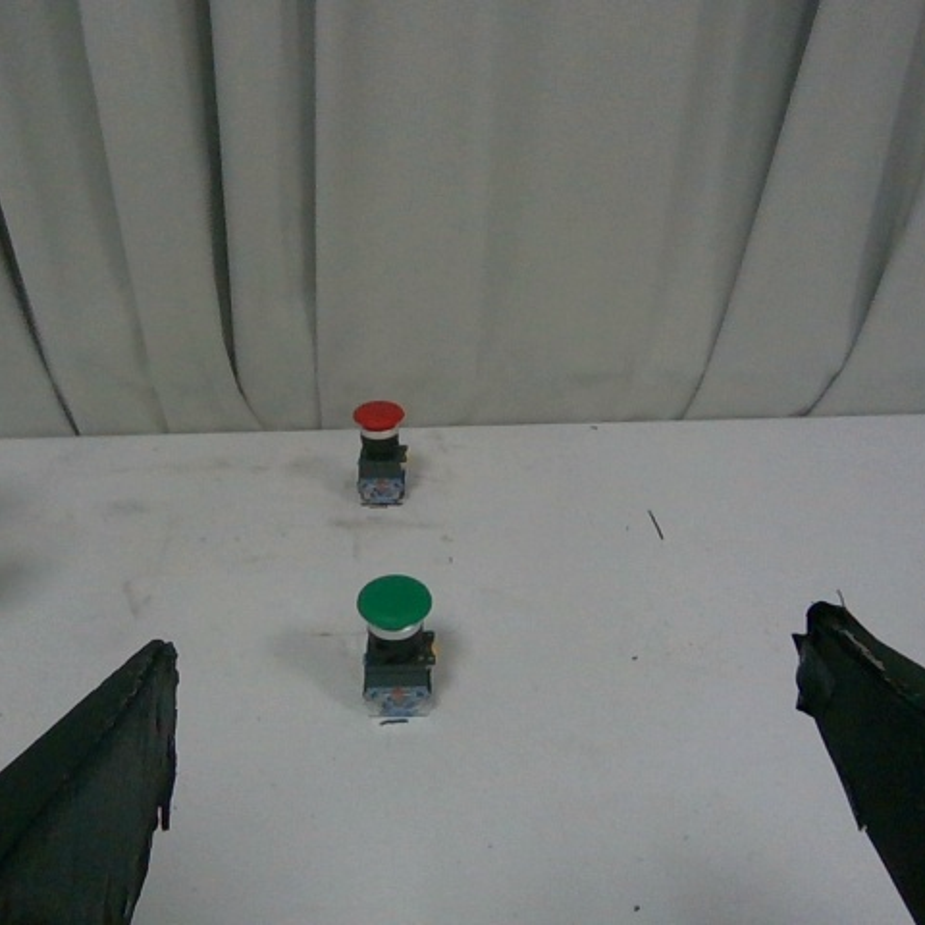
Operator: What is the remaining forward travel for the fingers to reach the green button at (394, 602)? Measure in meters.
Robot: 0.223 meters.
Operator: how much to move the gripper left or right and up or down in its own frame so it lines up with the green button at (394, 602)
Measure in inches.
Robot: The gripper should go 0.4 inches left and 7.0 inches down.
